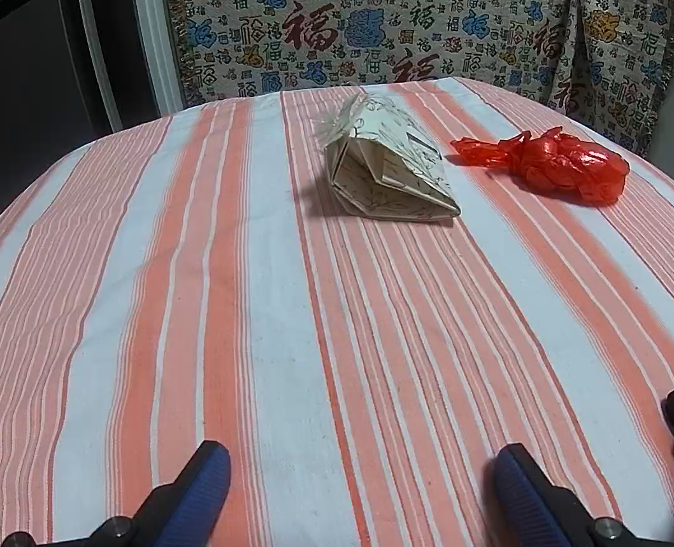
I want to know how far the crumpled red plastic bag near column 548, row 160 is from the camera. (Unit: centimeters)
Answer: Roughly 21cm.
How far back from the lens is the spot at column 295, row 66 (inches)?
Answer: Its depth is about 32in.
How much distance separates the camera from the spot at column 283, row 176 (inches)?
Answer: Its depth is about 10in.
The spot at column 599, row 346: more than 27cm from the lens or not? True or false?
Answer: false
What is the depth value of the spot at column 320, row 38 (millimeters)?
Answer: 761mm.
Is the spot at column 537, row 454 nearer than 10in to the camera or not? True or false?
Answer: true
